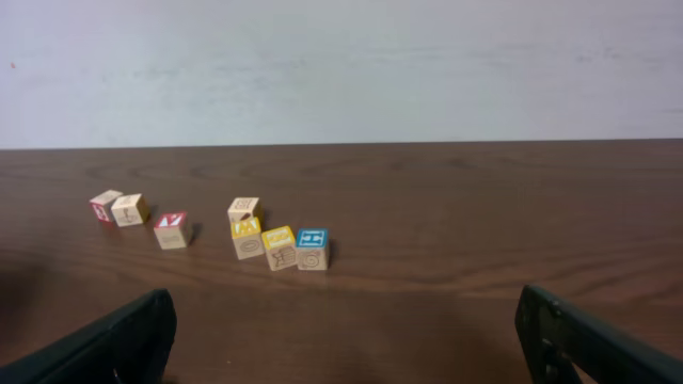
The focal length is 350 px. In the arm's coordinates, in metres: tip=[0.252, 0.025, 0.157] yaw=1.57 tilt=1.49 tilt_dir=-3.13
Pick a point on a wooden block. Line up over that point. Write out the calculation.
Wooden block: pixel (312, 239)
Spot straight below the gripper: below the image
Offset right in the image ≈ -0.039 m
Offset up in the image ≈ 0.209 m
Image right, in the arm's axes = (cos(yaw), sin(yaw)) = (cos(1.57), sin(1.57)) = (0.001, 1.000)
Image up, in the arm's axes = (-sin(yaw), cos(yaw)) = (-1.000, 0.001)
Move = offset right × image right + offset up × image up = -0.039 × (0.001, 1.000) + 0.209 × (-1.000, 0.001) = (-0.209, -0.039) m
Goal = tip + move = (0.252, 0.025) + (-0.209, -0.039) = (0.043, -0.014) m
Length of the move = √((-0.209)² + (-0.039)²) = 0.213 m
Lined up before moving (within 0.02 m)? 0.213 ≥ 0.02, so no
